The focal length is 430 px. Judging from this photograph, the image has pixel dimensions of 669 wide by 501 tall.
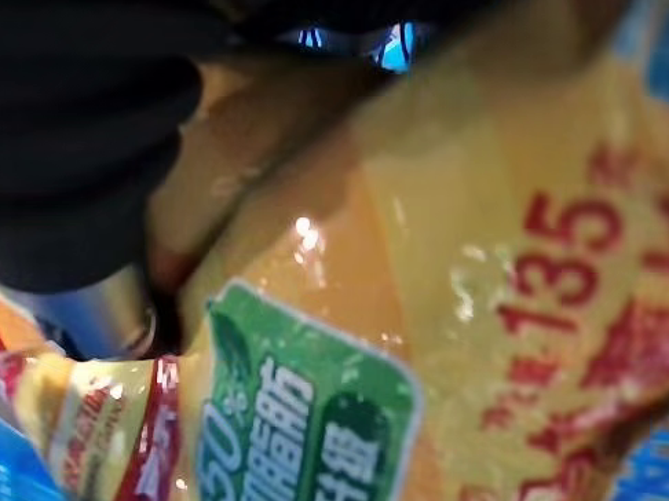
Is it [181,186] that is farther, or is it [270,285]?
[181,186]

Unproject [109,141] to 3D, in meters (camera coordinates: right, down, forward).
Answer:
(-0.036, -0.018, 0.067)

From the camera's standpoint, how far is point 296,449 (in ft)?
0.201

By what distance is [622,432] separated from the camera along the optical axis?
0.287 ft

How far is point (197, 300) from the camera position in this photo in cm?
9.3

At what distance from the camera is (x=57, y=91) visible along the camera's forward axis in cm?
5.7

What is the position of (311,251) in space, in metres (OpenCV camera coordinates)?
(-0.004, 0.000, 0.077)

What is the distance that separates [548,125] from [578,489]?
2.66 inches

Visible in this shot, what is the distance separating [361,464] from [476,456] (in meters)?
0.026

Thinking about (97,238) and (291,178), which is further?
(291,178)

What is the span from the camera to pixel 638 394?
83 millimetres

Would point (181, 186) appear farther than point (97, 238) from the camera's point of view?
Yes

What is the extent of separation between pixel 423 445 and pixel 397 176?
49mm

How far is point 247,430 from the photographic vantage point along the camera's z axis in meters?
0.064

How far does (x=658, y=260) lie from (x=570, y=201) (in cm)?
1.6

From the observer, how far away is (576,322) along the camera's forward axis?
0.260 ft

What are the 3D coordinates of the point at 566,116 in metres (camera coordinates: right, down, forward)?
(0.038, -0.022, 0.080)

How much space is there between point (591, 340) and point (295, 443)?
0.176ft

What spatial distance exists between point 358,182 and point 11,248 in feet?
0.194

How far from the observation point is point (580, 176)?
3.16 inches

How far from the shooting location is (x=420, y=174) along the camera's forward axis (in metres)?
0.083
